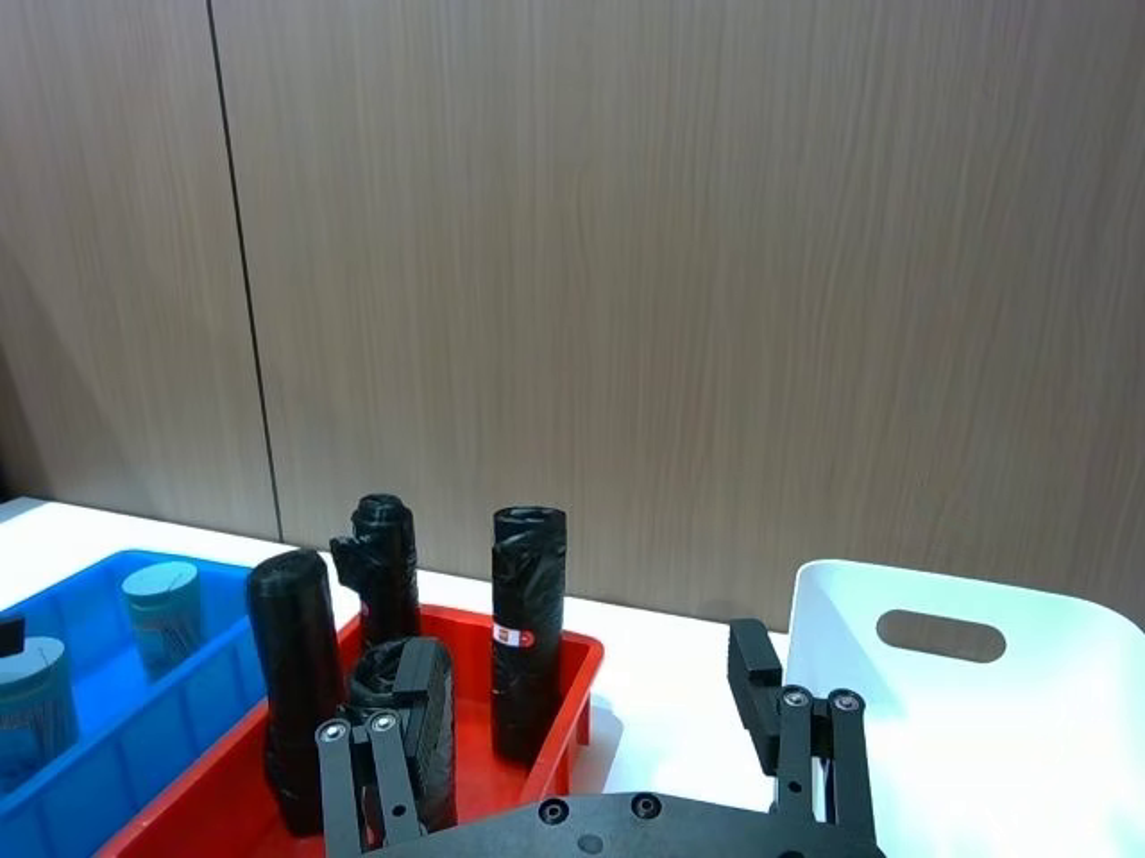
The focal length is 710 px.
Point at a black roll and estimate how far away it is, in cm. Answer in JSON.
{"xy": [530, 537], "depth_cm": 41.7}
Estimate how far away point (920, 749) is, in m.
0.464
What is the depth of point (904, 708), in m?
0.485
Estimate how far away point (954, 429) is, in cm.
50.8
